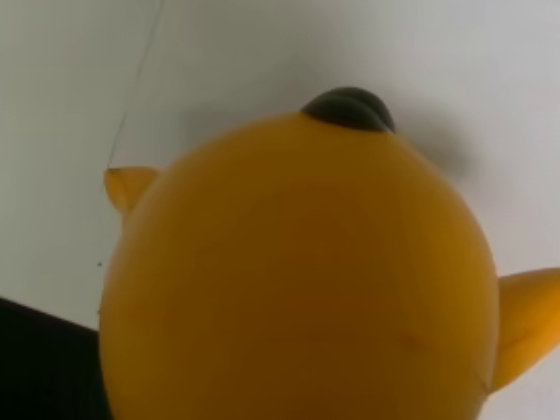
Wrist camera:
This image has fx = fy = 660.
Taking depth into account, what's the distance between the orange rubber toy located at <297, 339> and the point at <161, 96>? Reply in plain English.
As the crow flies, the orange rubber toy located at <297, 339> to the point at <161, 96> is 0.152 m.

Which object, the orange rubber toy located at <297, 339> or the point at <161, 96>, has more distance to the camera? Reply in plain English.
In terms of distance to the camera, between the orange rubber toy located at <297, 339> and the point at <161, 96> the larger belongs to the point at <161, 96>.

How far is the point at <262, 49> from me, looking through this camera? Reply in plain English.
The range from the camera to the point at <262, 49> is 0.205 m.

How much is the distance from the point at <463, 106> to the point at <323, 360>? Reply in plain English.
Straight-line distance, the point at <463, 106> to the point at <323, 360>: 0.141 m.

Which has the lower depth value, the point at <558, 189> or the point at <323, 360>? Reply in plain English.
Between the point at <558, 189> and the point at <323, 360>, the one that comes first in depth is the point at <323, 360>.

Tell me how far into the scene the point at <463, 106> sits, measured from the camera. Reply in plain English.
In this image, the depth of the point at <463, 106> is roughly 0.193 m.

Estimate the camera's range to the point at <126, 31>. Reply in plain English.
As far as I can tell, the point at <126, 31> is 0.214 m from the camera.

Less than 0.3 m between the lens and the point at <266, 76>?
yes

